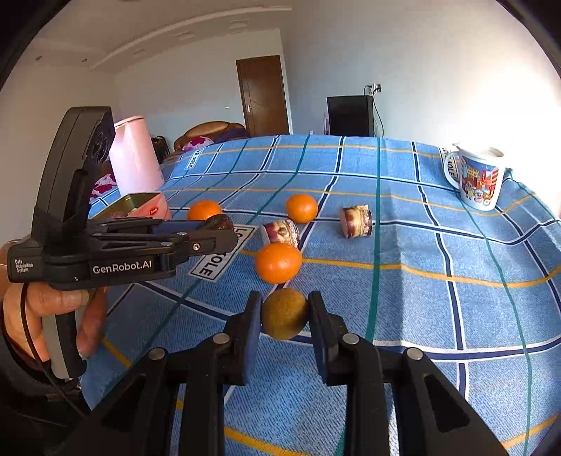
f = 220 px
Prompt: From the camera's point of view, is the pink kettle located at (135, 154) or the point at (380, 86) farther away? Answer in a sentence.
Response: From the camera's viewpoint, the farther of the point at (380, 86) and the pink kettle located at (135, 154) is the point at (380, 86).

Prompt: From the camera's point of view, is the point at (392, 326) or the small yellow-brown fruit located at (285, 313) farther away? Answer in a sentence.
Response: From the camera's viewpoint, the farther of the small yellow-brown fruit located at (285, 313) and the point at (392, 326) is the point at (392, 326).

Prompt: From the camera's point of view, is the point at (332, 335) or the point at (283, 96) farther away? Answer in a sentence.
Response: From the camera's viewpoint, the farther of the point at (283, 96) and the point at (332, 335) is the point at (283, 96).

Prompt: From the camera's point of view, is the point at (257, 133) or the point at (338, 411) farther away? Answer in a sentence.
Response: From the camera's viewpoint, the farther of the point at (338, 411) and the point at (257, 133) is the point at (257, 133).

